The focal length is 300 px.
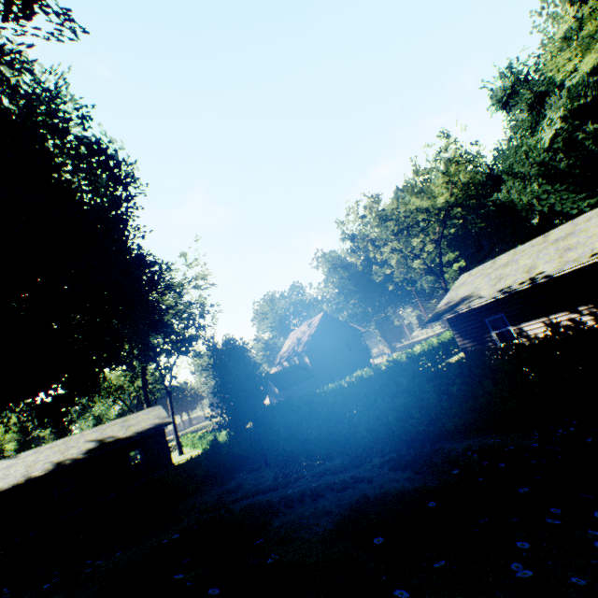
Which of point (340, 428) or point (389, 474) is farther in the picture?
point (340, 428)

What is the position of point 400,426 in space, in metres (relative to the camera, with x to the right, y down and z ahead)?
(3.30, 4.15, 9.73)

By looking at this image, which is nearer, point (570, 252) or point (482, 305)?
point (570, 252)

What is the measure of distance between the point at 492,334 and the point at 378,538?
55.7 ft

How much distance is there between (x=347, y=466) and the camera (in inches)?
294

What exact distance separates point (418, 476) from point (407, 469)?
94cm

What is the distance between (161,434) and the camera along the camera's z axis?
26781 mm

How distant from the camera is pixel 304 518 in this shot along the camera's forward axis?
139 inches

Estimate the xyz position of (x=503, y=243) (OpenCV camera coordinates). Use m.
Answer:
(49.21, -13.40, 72.06)

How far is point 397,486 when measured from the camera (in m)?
4.08

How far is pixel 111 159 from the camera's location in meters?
16.4

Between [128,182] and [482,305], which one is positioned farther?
[128,182]

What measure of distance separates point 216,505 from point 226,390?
655 centimetres

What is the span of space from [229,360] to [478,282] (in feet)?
53.9

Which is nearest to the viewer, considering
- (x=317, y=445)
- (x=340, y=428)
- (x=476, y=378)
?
(x=476, y=378)

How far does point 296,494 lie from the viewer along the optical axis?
6074 mm

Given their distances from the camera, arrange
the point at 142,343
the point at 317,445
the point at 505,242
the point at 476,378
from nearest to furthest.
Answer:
the point at 476,378
the point at 317,445
the point at 142,343
the point at 505,242

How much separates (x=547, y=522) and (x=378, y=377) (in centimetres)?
2802

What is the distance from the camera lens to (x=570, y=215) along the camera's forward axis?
5347cm

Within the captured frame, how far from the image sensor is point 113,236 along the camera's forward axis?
46.0ft

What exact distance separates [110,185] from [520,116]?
59.0m

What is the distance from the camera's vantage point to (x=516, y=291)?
48.8ft

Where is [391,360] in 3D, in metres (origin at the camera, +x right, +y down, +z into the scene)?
(9.63, 6.41, 31.30)
